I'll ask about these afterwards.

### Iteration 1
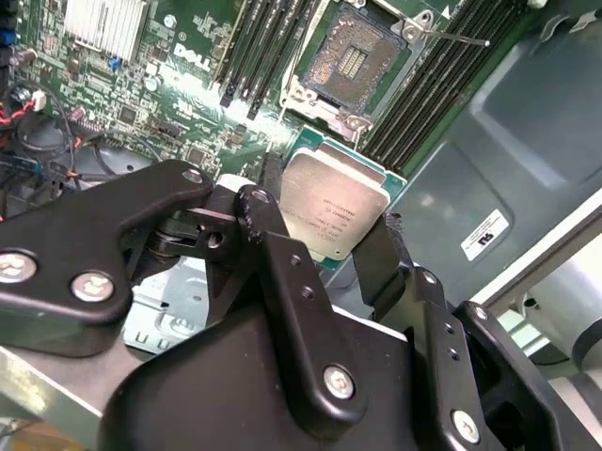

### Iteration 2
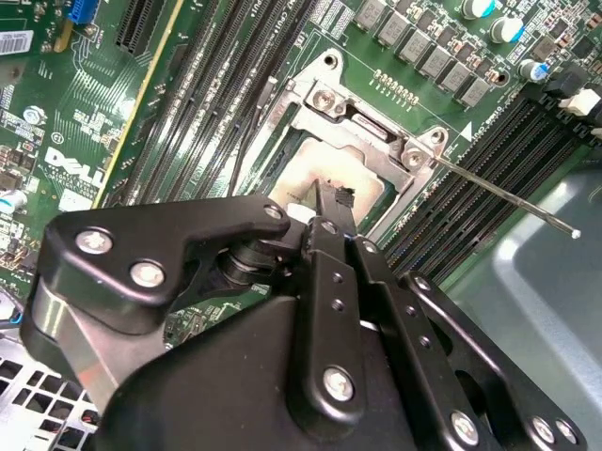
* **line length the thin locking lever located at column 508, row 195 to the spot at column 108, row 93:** 6 inches.
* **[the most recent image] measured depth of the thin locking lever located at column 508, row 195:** 5 inches.
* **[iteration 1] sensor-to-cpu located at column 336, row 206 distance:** 6 inches.
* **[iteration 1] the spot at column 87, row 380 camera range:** 2 inches.
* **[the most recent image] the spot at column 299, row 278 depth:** 4 inches.
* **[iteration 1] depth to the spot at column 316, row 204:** 6 inches.
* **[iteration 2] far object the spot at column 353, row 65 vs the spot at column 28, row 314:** The spot at column 353, row 65.
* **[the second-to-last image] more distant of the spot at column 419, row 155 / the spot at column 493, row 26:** The spot at column 419, row 155.
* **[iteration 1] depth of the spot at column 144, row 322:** 12 inches.
